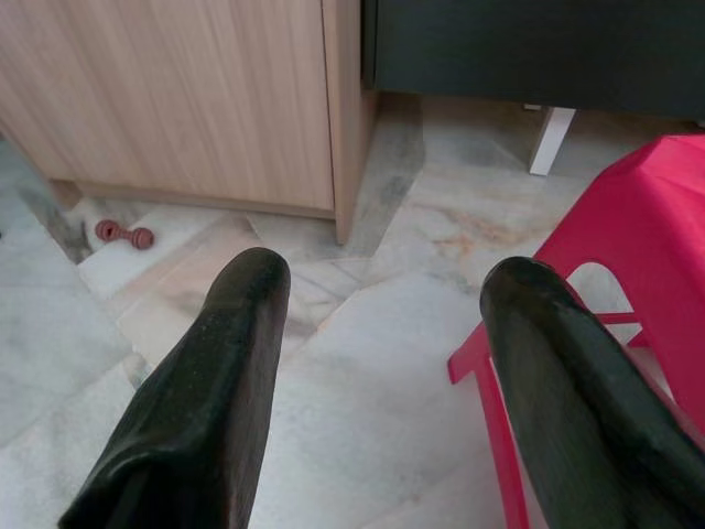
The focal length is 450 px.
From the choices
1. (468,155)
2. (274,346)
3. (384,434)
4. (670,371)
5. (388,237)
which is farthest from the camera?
(468,155)

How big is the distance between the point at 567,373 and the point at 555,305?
1.4cm

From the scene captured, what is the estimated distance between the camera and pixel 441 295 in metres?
0.776

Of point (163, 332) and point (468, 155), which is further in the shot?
point (468, 155)

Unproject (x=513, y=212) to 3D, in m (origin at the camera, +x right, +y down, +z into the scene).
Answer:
(0.317, -0.105, 0.896)

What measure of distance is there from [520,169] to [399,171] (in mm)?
266

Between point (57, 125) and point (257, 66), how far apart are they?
0.385 metres

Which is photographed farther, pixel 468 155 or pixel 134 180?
pixel 468 155

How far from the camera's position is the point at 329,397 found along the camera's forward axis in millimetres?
667

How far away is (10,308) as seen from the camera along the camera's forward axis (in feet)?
2.512

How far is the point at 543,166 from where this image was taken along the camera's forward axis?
937mm

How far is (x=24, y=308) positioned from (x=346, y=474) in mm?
620

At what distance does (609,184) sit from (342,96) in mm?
387

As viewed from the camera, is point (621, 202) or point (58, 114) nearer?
point (621, 202)

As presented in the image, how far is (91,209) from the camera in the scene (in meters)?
0.904

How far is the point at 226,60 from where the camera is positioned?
0.571m

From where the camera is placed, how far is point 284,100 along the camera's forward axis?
60.7 cm

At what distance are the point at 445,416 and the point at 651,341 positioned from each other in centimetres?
41.2

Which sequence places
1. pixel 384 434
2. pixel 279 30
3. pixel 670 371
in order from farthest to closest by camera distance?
pixel 384 434 → pixel 279 30 → pixel 670 371

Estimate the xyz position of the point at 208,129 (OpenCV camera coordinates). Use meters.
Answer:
(-0.223, -0.204, 0.671)

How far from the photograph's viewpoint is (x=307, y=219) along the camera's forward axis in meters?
0.879

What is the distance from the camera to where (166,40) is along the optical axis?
1.843ft

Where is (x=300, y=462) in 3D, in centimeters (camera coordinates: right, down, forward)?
(-7.8, 27.4, 61.3)
